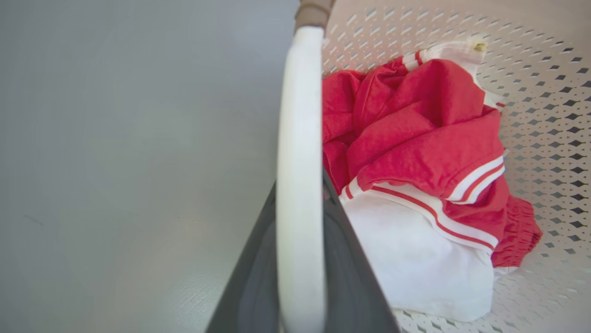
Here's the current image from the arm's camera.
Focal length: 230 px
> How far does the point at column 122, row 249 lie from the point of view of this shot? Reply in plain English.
The camera is separated from the point at column 122, row 249 by 17.6 cm.
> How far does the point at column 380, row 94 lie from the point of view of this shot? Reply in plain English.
From where the picture was taken, the point at column 380, row 94 is about 17.0 cm away.
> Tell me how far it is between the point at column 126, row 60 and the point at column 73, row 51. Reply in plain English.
The direct distance between the point at column 126, row 60 and the point at column 73, row 51 works out to 3.9 cm.
